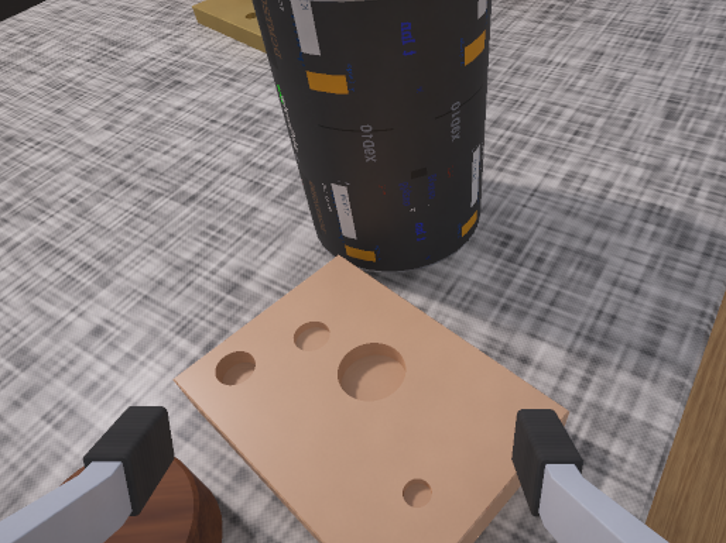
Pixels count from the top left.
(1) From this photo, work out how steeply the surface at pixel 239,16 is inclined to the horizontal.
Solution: roughly 0°
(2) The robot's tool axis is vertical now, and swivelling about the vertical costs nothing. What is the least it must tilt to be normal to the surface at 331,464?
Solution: roughly 0°
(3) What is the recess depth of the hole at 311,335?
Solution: roughly 0.4 centimeters
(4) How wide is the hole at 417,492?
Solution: roughly 0.8 centimeters
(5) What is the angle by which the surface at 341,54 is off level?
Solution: roughly 90°
